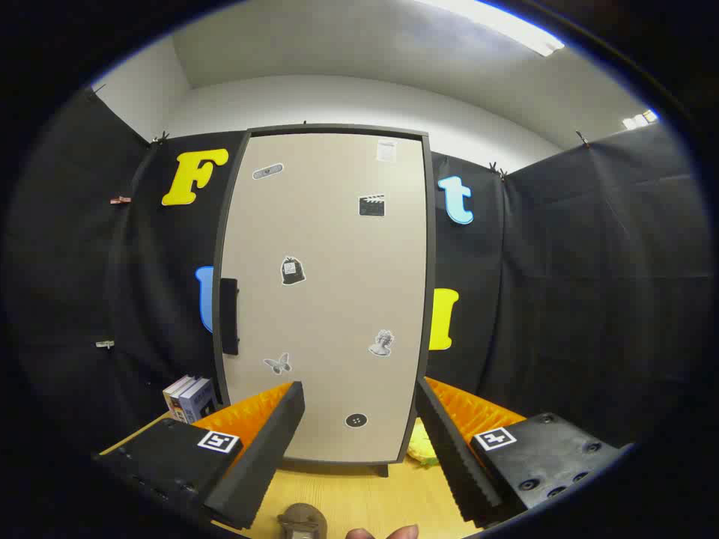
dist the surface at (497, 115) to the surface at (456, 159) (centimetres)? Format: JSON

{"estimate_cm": 80.0}

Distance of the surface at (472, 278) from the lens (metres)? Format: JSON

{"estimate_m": 1.060}

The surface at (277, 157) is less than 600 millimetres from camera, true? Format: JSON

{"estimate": true}

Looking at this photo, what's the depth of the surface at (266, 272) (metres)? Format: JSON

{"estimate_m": 0.405}

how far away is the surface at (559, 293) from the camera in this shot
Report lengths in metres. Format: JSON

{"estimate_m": 0.678}

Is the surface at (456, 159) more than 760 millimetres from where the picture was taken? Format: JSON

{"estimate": true}

